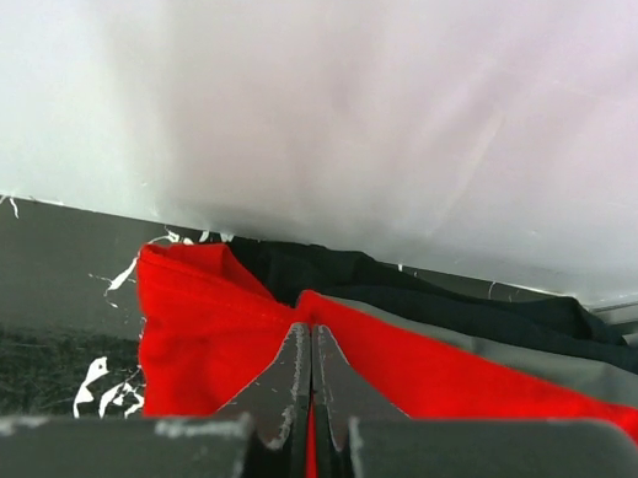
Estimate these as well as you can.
Would tapping the red shirt near (x=200, y=343) from the right move it closer to the middle of the image?
=> no
Is a left pan the correct fix for the red shirt near (x=200, y=343) being off-centre?
=> yes
Suppose the image is cut in two down the middle and only the left piece is saved. Is the part of the grey shirt near (x=557, y=361) in the saved piece?
=> no
